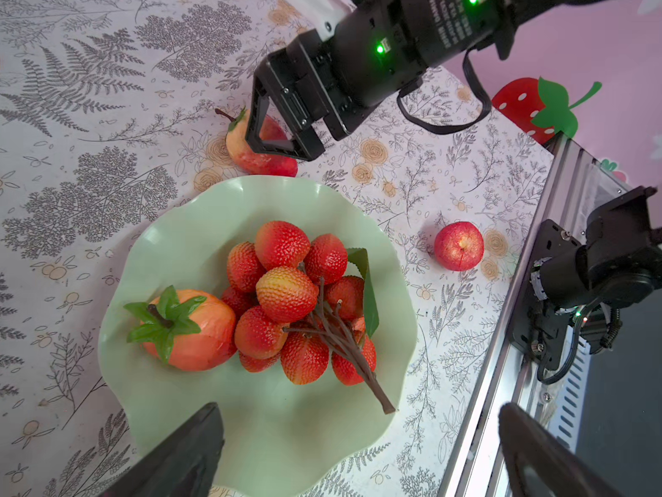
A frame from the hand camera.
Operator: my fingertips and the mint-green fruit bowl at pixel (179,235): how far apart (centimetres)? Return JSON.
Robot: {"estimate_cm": 20}
